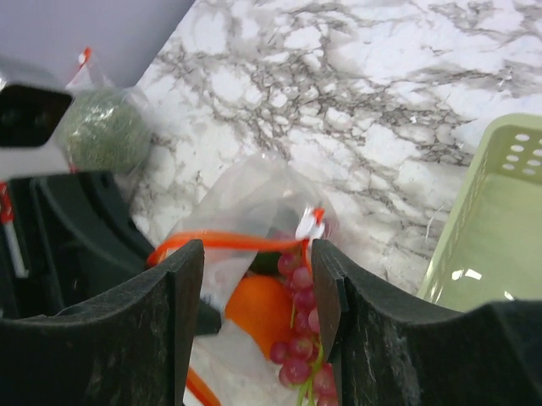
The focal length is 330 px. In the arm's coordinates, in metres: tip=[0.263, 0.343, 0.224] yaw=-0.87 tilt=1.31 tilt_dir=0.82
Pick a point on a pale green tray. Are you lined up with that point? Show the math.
Pale green tray: pixel (486, 260)
Where the gripper would land if lowered straight down: (353, 297)
Offset right in the image ≈ 0.119 m
Offset up in the image ≈ 0.023 m
Image right, in the arm's axes = (cos(yaw), sin(yaw)) = (cos(-0.87), sin(-0.87)) = (0.645, -0.764)
Image up, in the arm's axes = (-sin(yaw), cos(yaw)) = (0.764, 0.645)
Move = offset right × image right + offset up × image up = 0.119 × (0.645, -0.764) + 0.023 × (0.764, 0.645) = (0.094, -0.076) m
Goal = tip + move = (0.263, 0.343) + (0.094, -0.076) = (0.357, 0.267) m
Distance to move = √(0.094² + (-0.076)²) = 0.121 m
Lined up (within 0.02 m)? 0.121 ≥ 0.02, so no
